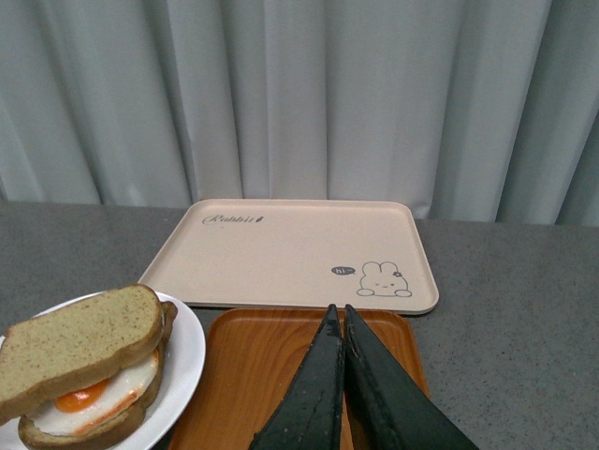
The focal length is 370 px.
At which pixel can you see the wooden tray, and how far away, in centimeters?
(254, 376), 36.5 centimeters

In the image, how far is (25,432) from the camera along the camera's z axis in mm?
289

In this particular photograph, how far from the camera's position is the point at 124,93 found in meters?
0.569

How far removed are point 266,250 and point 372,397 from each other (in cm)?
48.8

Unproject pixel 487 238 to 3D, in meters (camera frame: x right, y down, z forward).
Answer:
(0.290, 0.014, 0.574)

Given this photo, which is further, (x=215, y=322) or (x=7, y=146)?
(x=7, y=146)

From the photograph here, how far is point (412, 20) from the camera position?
487mm

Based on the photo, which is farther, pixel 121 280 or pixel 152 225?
pixel 152 225

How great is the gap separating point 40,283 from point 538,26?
730mm

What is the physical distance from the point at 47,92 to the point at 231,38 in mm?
318

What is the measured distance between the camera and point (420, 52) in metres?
0.506

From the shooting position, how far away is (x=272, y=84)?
535 millimetres

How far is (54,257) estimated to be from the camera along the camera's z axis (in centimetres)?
55.0

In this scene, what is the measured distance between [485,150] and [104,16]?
584 millimetres

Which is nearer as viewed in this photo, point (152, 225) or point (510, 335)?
point (510, 335)

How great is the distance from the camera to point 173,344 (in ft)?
1.233

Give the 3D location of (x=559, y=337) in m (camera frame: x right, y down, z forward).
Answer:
(0.282, 0.117, 0.402)

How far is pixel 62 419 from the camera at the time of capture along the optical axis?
292 mm
